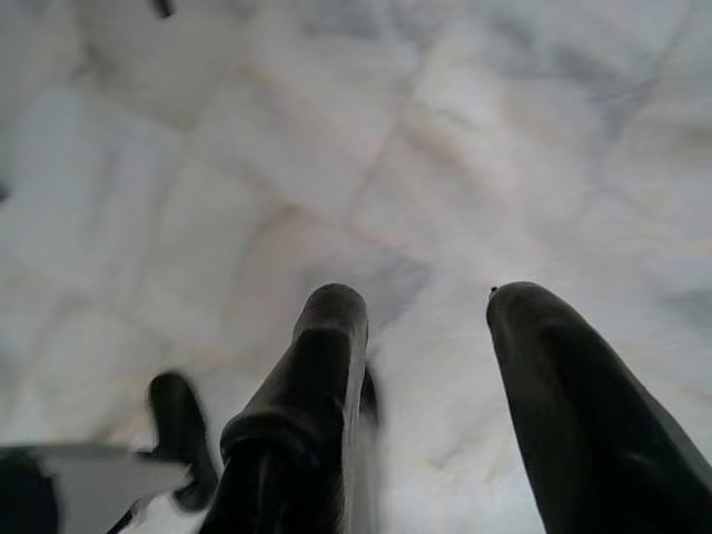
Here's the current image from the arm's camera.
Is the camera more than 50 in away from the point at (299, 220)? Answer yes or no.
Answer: No
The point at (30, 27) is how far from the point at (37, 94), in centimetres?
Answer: Approx. 13.7 cm
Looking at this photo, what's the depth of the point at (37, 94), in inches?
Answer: Approx. 34.2 in
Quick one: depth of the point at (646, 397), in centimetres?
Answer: Approx. 6.4 cm
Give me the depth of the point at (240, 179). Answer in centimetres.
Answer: Approx. 65.0 cm
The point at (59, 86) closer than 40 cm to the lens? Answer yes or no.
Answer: No
